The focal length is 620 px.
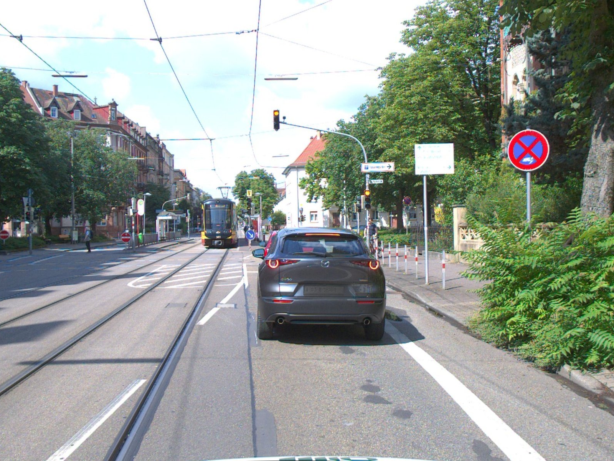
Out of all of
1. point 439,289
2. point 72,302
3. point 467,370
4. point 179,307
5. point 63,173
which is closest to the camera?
point 467,370

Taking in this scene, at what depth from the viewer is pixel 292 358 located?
7881 mm

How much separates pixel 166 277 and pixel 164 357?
12.4 m

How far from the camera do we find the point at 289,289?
26.5 ft

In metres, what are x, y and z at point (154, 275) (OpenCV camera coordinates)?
(-5.03, 1.40, 20.28)

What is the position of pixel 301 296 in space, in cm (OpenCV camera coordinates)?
(-7, 81, 805)

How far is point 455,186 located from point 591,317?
56.7 ft

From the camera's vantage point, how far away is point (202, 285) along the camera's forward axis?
54.1ft

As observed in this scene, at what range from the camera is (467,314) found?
11520mm

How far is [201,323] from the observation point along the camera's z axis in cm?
988

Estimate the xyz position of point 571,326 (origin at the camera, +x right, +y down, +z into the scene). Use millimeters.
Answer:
(2948, 1024, 6979)

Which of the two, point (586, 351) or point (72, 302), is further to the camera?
point (72, 302)

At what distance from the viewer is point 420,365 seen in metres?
7.25

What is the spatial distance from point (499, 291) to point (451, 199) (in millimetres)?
16816

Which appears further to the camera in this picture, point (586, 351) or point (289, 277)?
point (289, 277)

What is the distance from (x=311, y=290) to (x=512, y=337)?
2667 millimetres

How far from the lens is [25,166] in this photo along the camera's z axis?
4583cm

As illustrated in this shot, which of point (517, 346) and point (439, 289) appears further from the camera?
point (439, 289)

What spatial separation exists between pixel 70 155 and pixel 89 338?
2053 inches

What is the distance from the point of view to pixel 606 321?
690 cm

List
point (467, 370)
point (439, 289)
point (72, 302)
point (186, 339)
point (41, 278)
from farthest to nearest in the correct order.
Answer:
point (41, 278)
point (439, 289)
point (72, 302)
point (186, 339)
point (467, 370)

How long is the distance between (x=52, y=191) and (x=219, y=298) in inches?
1748

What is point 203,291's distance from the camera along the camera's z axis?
1489 centimetres
